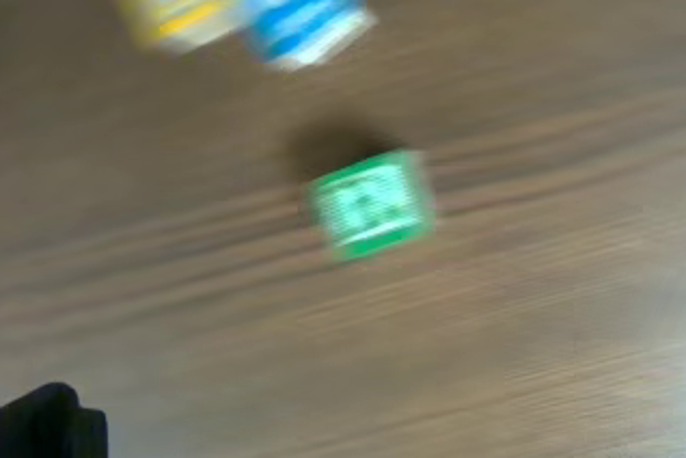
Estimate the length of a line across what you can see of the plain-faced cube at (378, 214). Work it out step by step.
Real span ≈ 3.1 cm
Edges: (361, 163), (389, 247)
Apparent span = √((389 − 361)² + (247 − 163)²) = 89 px
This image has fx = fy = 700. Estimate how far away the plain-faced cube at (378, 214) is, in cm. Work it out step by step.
Depth = focal length × real span / apparent span = 700 × 3.1 / 89 = 24.4 cm
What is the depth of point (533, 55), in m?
0.27
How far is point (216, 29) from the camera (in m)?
0.27
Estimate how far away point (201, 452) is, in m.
0.29
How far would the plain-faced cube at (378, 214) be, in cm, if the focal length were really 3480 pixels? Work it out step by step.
Depth = focal length × real span / apparent span = 3480 × 3.1 / 89 = 121.2 cm
